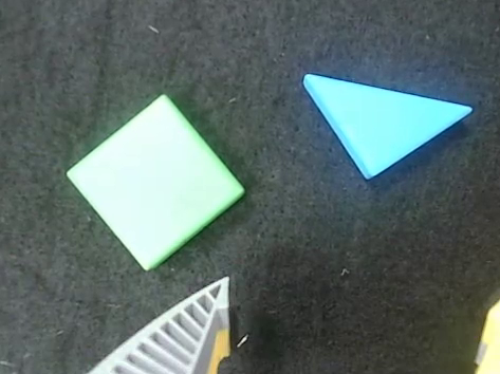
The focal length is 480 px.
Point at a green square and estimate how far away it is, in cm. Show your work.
Location: (155, 180)
Endpoints: (114, 133), (197, 232)
Size in the image = √((197 − 114)² + (232 − 133)²) = 129 px
Physical size ≈ 3.5 cm
Depth = focal length × physical size ÷ size in the image = 480 × 3.5 ÷ 129 = 13.0 cm
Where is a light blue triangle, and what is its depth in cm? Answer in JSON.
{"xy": [387, 124], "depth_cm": 13.3}
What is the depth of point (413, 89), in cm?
14.3
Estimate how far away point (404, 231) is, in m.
0.142
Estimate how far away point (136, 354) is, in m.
0.097
